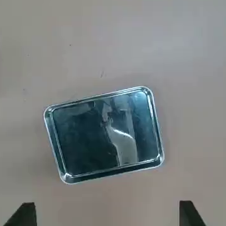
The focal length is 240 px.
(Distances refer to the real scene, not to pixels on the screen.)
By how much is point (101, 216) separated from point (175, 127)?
0.31m

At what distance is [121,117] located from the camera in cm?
58.9

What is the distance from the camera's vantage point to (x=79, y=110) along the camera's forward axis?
0.59 metres

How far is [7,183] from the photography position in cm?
63.6

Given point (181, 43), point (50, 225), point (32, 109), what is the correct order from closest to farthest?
point (181, 43) → point (32, 109) → point (50, 225)

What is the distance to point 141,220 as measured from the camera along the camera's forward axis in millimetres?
637

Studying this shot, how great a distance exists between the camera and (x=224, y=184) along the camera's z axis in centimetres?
61.2

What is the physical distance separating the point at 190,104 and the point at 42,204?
1.512 ft

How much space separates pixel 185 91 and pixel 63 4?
35.1cm

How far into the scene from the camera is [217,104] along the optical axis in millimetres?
583

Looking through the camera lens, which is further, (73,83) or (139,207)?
(139,207)

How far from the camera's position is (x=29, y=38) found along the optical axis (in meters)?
0.58

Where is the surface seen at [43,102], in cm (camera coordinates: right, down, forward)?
(-16.9, -2.7, 60.2)

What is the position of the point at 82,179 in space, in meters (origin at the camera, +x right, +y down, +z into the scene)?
(-0.077, 0.170, 0.617)

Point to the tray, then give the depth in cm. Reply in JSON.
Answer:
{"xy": [104, 135], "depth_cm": 59.7}

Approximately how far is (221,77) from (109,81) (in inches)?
10.58

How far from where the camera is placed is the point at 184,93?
1.914ft

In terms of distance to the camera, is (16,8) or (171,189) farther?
(171,189)
